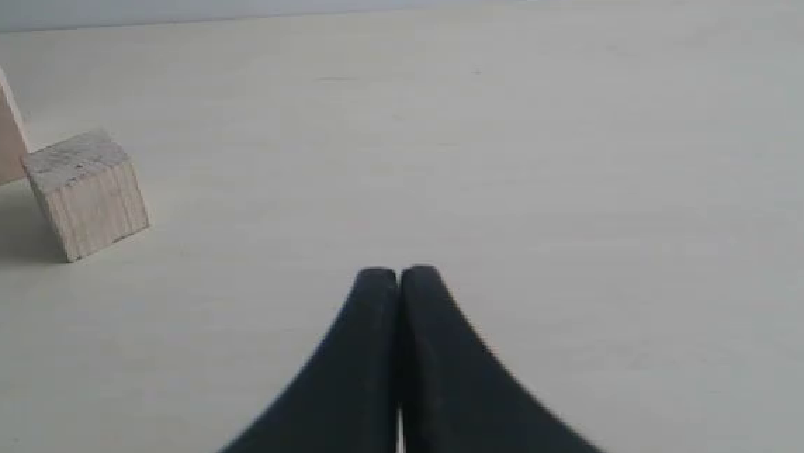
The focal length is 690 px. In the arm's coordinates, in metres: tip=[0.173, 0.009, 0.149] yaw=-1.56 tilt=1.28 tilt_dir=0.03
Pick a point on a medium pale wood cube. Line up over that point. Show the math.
Medium pale wood cube: pixel (85, 184)
Going straight down, the gripper lands: below the image
Error right in the image ~ -0.178 m
Error up in the image ~ 0.216 m
Image right, in the arm's axes = (cos(yaw), sin(yaw)) = (cos(-1.56), sin(-1.56)) = (0.011, -1.000)
Image up, in the arm's axes = (-sin(yaw), cos(yaw)) = (1.000, 0.011)
Move = error right * image right + error up * image up = -0.178 * (0.011, -1.000) + 0.216 * (1.000, 0.011) = (0.214, 0.180) m
Goal = tip + move = (0.173, 0.009) + (0.214, 0.180) = (0.387, 0.189) m
Distance to move = sqrt(0.214**2 + 0.180**2) = 0.280 m
Lined up before the move (within 0.02 m)? 0.280 >= 0.02, so no
